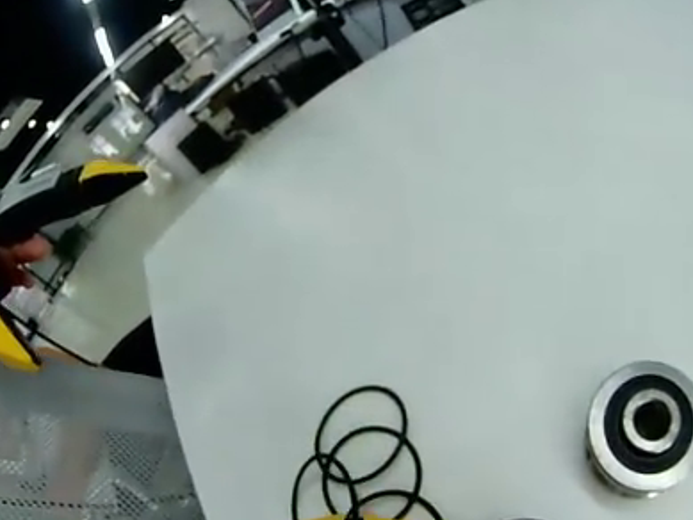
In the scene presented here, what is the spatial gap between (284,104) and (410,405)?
11.531 ft

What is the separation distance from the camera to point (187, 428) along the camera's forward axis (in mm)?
199

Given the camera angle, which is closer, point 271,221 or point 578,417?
point 578,417

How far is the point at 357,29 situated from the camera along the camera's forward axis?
1.87 meters

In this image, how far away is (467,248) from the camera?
0.18 metres

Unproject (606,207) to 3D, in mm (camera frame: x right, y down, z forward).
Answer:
(129, -33, 156)

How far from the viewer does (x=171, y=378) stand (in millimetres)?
243

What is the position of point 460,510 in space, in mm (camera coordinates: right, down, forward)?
(39, 84, 103)

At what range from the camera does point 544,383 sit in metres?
0.12

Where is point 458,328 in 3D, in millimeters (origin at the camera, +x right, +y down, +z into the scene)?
(48, 29, 155)

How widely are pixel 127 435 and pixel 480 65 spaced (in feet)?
1.52

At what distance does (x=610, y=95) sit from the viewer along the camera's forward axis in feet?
0.70

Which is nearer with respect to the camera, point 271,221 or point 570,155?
point 570,155

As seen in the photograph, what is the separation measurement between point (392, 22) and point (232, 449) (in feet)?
7.08

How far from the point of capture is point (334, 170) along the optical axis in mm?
320

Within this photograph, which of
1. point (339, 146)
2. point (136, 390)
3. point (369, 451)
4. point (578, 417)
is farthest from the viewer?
point (339, 146)

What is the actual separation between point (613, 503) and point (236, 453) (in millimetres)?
172

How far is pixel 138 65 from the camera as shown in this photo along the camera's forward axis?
281.8cm

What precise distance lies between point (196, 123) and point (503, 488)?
3.91 metres

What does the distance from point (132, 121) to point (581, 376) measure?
5.55m

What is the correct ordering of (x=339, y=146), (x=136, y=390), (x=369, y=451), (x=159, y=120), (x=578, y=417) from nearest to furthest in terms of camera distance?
1. (x=578, y=417)
2. (x=369, y=451)
3. (x=136, y=390)
4. (x=339, y=146)
5. (x=159, y=120)

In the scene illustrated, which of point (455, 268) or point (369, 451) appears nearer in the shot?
point (369, 451)

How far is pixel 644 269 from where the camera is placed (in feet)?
0.41
